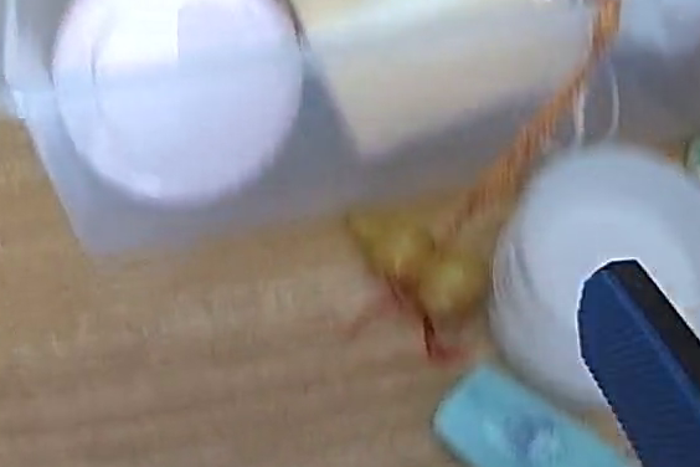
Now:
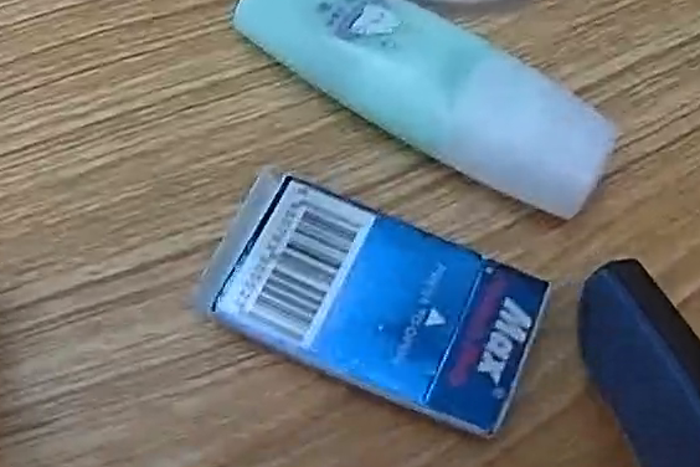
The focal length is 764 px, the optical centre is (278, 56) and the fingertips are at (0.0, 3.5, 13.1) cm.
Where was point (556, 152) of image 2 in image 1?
out of view
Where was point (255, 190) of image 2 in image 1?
out of view
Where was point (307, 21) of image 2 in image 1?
[492, 437]
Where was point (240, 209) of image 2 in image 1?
out of view
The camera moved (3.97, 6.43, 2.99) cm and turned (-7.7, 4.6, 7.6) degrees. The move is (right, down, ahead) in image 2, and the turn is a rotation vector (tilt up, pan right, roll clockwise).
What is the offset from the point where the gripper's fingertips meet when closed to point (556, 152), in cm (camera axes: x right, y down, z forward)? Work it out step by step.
In image 1: out of view, so can't triangulate
Depth ≈ 11.9 cm
Right of the camera ≈ 4.6 cm
Down from the camera ≈ 1.6 cm
Offset = (right, down, depth) − fingertips = (4.6, 1.6, 11.9) − (0.0, 3.5, 13.1) = (4.6, -1.9, -1.2) cm
Would closing now pinch that exact spot? no
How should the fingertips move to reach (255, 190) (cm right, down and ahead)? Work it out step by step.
In image 1: out of view, so can't triangulate
Depth ≈ 12.2 cm
Right of the camera = (x − centre x) × depth ÷ focal length = (255 − 278) × 12.2 ÷ 764 = -0.4 cm
Down from the camera = (y − centre y) × depth ÷ focal length = (190 − 56) × 12.2 ÷ 764 = 2.1 cm
Offset = (right, down, depth) − fingertips = (-0.4, 2.1, 12.2) − (0.0, 3.5, 13.1) = (-0.4, -1.4, -0.9) cm
Would closing now pinch that exact spot? maybe
